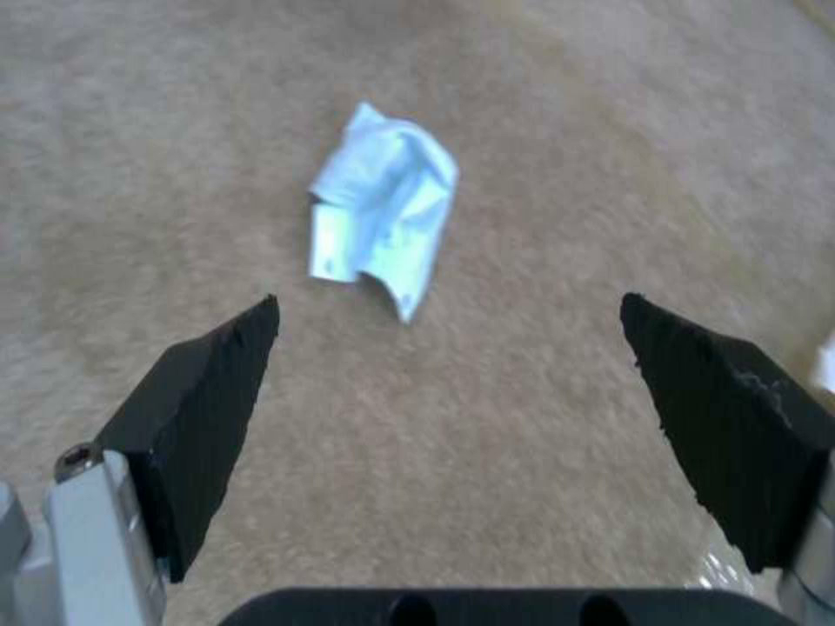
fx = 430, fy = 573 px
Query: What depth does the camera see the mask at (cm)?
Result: 27.2 cm
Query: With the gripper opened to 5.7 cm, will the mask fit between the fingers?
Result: no
